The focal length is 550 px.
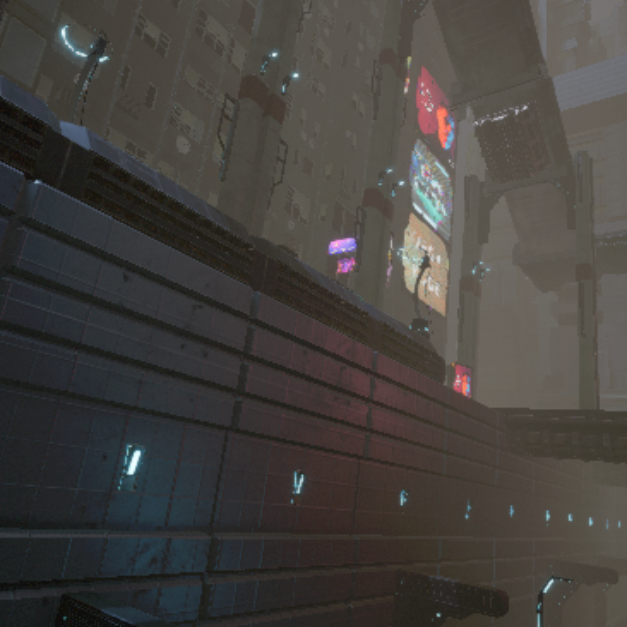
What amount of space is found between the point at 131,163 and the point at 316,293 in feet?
22.7

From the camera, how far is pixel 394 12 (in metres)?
31.8

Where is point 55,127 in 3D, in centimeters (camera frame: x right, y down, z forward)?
(-532, -385, 1134)

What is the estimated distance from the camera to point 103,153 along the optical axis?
468 inches

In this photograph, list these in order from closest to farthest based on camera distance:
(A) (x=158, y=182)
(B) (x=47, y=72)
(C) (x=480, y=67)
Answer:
(A) (x=158, y=182), (B) (x=47, y=72), (C) (x=480, y=67)

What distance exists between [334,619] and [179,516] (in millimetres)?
6722

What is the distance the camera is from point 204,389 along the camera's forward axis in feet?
41.6

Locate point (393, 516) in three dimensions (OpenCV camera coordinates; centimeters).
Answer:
(279, 708, 1917)

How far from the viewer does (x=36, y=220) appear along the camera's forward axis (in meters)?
9.89

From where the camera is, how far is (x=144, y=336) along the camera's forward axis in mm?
11488

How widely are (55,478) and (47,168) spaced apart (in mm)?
5872

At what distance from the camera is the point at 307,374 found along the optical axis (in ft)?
51.5

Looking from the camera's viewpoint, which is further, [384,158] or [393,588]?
[384,158]

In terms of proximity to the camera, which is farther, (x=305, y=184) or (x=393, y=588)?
(x=305, y=184)

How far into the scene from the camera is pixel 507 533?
27.9 meters

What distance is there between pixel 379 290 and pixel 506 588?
15685 millimetres

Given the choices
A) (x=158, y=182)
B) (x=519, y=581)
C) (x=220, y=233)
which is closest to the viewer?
(x=158, y=182)

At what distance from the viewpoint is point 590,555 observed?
4018 cm

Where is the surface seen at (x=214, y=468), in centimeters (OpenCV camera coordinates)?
(-232, 365, 1299)

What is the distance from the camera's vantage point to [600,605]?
3973 centimetres

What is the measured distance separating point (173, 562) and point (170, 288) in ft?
19.3

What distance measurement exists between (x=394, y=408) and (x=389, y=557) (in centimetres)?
493

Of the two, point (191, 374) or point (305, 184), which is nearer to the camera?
point (191, 374)
